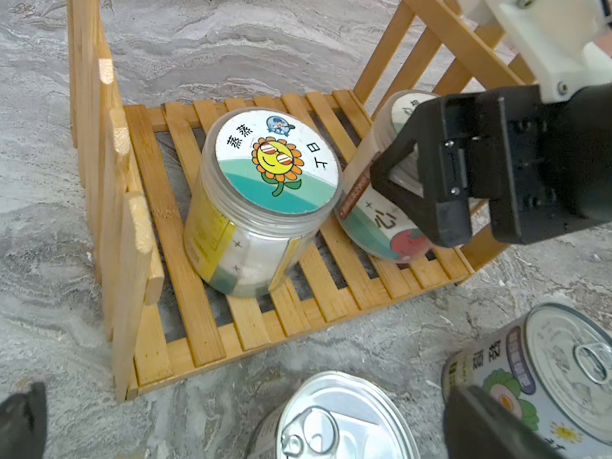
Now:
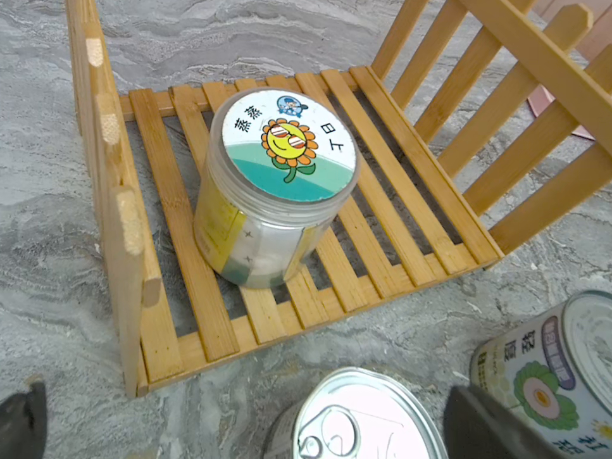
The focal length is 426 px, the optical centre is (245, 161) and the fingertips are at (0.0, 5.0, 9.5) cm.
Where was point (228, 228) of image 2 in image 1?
[218, 238]
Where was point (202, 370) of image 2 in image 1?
[189, 374]
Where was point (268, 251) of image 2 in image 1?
[255, 260]
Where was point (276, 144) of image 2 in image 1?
[266, 160]
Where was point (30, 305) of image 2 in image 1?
[22, 310]
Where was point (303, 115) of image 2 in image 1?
[290, 134]
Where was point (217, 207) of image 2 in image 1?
[208, 219]
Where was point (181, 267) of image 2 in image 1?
[171, 276]
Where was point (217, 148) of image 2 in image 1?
[210, 162]
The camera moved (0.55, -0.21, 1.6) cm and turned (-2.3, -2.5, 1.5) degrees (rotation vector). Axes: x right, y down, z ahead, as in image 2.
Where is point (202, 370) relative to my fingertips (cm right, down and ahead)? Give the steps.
Same point in image 1: (189, 374)
Lens distortion: small
Corrected for the turn = (189, 374) rotated by (2.3, 2.5, -1.5) degrees = (214, 353)
Shift in y = 353 - 370 = -17 px
Pixels from centre = 353 - 161 = 192 px
Depth = (focal length * move down - pixels from centre * move ahead) / shift = (426 * (-0.21) - 192 * 1.6) / (-17) = (-89.46 - 307.2) / (-17) = -396.66 / (-17) = 23.3 cm
Right of the camera ≈ -2.3 cm
Down from the camera ≈ 10.6 cm
From the fingertips = (right, down, depth) - fingertips = (-2.3, 10.6, 23.3) - (0.0, 5.0, 9.5) = (-2.3, 5.6, 13.8) cm
Would the fingertips close on that exact spot? no
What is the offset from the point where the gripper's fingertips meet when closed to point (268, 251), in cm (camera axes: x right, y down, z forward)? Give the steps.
Same point in image 1: (255, 260)
Lens distortion: small
Corrected for the turn = (255, 260) rotated by (2.3, 2.5, -1.5) degrees = (276, 242)
Shift in y = 242 - 251 = -9 px, too small to triangulate
Depth by eye ≈ 23.0 cm
Right of the camera ≈ 1.2 cm
Down from the camera ≈ 4.5 cm
From the fingertips = (right, down, depth) - fingertips = (1.2, 4.5, 23.0) - (0.0, 5.0, 9.5) = (1.2, -0.5, 13.5) cm
Would the fingertips close on that exact spot? no
